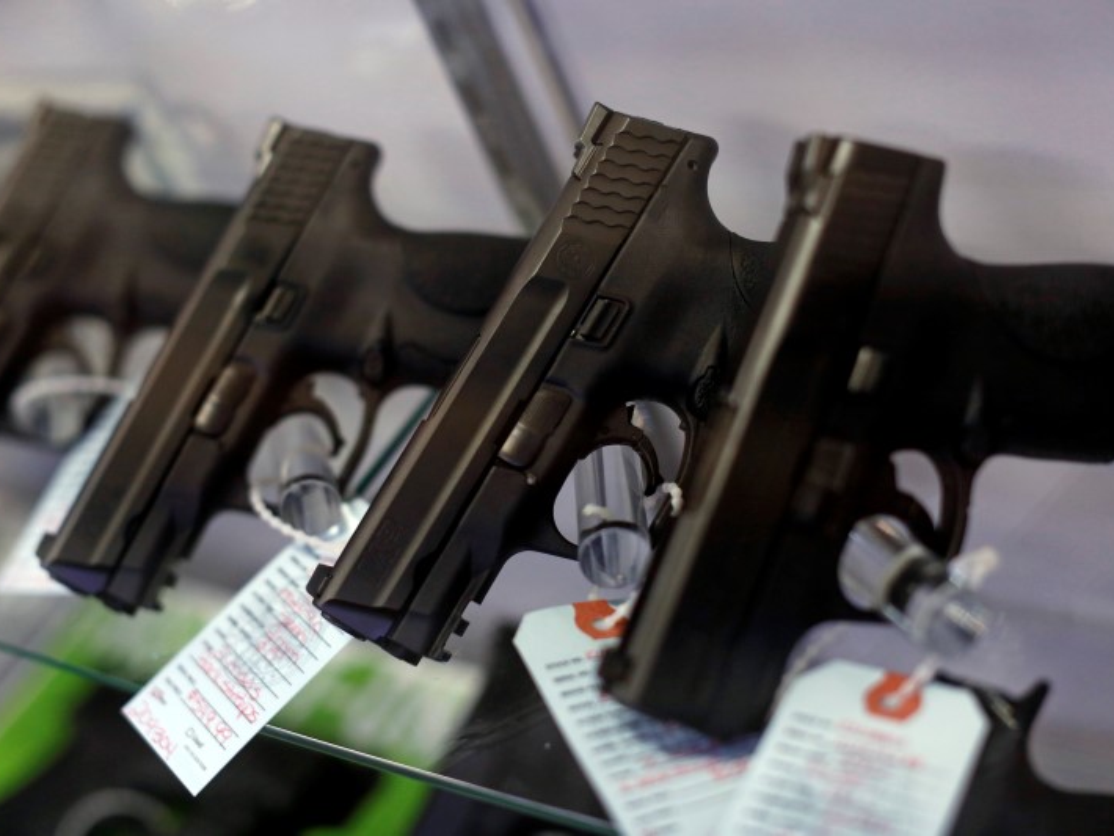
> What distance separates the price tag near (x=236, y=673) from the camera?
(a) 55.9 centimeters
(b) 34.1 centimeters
a
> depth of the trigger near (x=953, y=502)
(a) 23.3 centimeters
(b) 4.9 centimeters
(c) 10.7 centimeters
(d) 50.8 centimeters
d
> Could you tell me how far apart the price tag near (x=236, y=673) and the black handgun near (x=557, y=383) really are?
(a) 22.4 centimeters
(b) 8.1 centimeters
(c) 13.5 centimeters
c
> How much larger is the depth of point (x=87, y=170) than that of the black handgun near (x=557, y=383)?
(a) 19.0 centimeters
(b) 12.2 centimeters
a
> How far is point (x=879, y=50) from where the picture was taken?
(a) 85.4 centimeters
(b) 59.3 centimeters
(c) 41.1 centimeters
b
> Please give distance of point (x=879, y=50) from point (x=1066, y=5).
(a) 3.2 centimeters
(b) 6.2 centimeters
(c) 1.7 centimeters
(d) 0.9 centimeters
b
